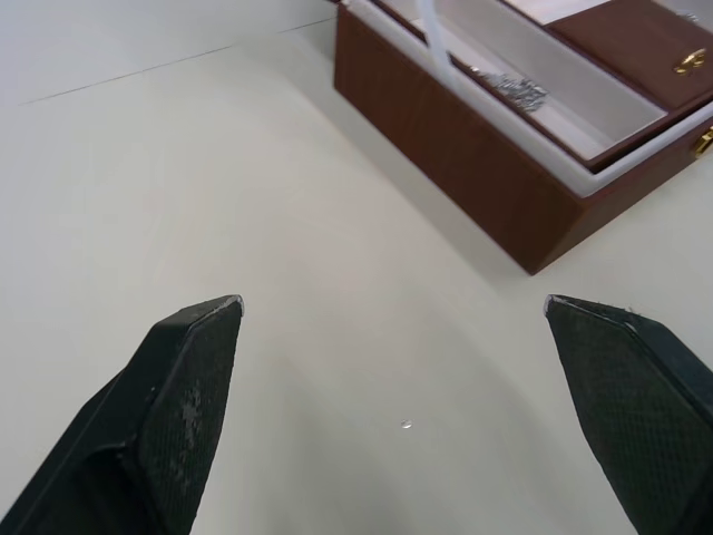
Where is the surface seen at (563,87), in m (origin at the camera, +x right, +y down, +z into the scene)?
(0.104, -0.093, 0.223)

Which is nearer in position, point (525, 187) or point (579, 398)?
point (579, 398)

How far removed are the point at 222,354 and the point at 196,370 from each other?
0.014m

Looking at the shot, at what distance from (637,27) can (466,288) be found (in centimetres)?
17.0

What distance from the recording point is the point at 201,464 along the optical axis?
7.3 centimetres

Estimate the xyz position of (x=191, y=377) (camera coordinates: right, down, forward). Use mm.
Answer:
(-27, 17, 70)

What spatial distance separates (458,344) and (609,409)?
0.113 m

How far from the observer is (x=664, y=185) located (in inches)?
10.15

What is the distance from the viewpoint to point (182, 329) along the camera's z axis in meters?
0.073

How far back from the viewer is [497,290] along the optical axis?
0.208 meters

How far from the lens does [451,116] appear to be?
0.671ft

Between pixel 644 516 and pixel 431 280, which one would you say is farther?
pixel 431 280

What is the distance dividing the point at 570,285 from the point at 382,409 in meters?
0.113

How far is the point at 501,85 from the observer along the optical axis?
22.3 cm

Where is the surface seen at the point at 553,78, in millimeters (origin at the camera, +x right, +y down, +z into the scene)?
(100, -98, 225)

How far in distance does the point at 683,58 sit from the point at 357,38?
0.539ft

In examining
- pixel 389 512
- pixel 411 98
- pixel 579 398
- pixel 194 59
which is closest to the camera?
pixel 579 398

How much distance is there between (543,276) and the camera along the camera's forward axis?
214 millimetres

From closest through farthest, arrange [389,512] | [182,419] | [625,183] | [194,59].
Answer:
[182,419], [389,512], [625,183], [194,59]

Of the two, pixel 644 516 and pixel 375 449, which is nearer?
pixel 644 516

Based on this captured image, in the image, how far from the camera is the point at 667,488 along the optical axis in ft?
0.209

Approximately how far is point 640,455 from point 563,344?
28 mm

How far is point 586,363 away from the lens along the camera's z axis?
0.279ft
